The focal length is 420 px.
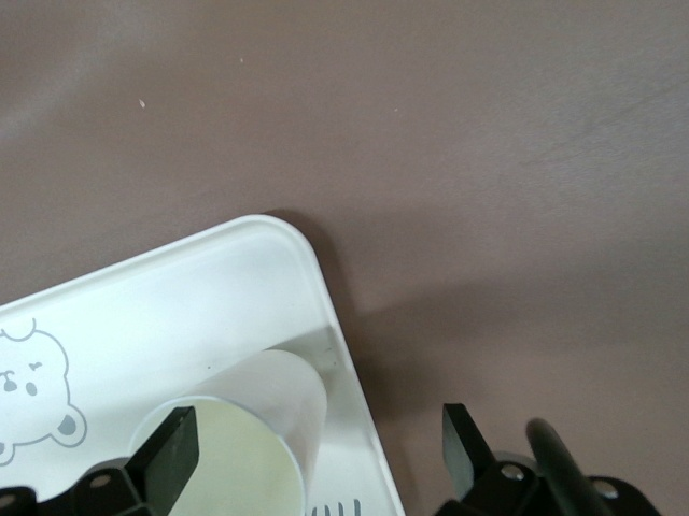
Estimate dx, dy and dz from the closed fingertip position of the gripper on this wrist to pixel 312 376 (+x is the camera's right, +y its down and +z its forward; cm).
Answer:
(-0.8, 0.4, 6.1)

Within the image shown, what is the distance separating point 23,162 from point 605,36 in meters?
0.334

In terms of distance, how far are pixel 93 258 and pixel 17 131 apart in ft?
0.299

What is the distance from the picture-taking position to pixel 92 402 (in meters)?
0.269

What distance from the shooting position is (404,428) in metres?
0.237

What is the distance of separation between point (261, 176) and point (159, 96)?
0.076 m

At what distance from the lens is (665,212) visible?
19.9 cm

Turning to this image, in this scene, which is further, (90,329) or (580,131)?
(90,329)

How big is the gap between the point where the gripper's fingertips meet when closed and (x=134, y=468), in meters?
0.070

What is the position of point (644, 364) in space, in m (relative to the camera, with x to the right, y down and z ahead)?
(0.151, 0.054, 0.209)

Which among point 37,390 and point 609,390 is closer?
point 609,390

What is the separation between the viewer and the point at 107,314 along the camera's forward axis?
25.7 centimetres

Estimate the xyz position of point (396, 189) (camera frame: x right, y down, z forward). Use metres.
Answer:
(0.026, -0.037, 0.220)

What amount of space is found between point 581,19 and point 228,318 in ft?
0.778

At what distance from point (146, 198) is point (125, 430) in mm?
151

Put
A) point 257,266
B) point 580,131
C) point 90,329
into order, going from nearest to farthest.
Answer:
point 580,131
point 257,266
point 90,329

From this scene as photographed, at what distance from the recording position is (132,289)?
251 mm

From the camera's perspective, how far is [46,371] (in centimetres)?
27.2

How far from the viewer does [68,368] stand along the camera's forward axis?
10.57 inches

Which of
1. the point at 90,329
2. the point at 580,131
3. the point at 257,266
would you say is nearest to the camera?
the point at 580,131

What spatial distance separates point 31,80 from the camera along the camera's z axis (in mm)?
250

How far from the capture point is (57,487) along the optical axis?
283 mm

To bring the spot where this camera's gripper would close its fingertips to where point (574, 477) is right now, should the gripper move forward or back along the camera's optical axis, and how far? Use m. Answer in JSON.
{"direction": "back", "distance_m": 0.066}

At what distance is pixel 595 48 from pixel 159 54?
0.746ft

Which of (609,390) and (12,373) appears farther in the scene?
(12,373)

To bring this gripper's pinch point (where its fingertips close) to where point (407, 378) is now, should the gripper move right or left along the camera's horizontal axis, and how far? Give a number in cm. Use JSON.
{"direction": "right", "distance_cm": 4.5}

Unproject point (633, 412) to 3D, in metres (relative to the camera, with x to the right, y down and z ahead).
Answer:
(0.148, 0.079, 0.213)
